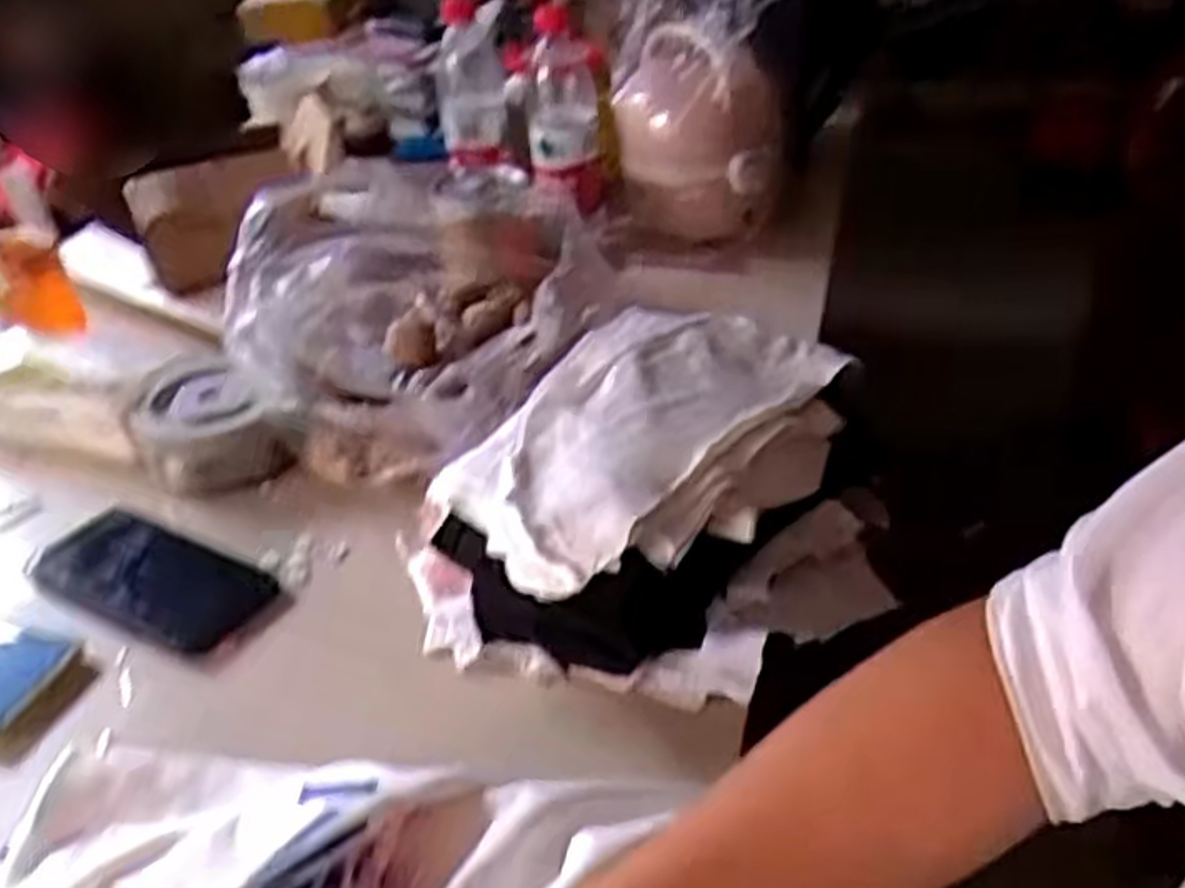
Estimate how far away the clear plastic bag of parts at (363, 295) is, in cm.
81.3
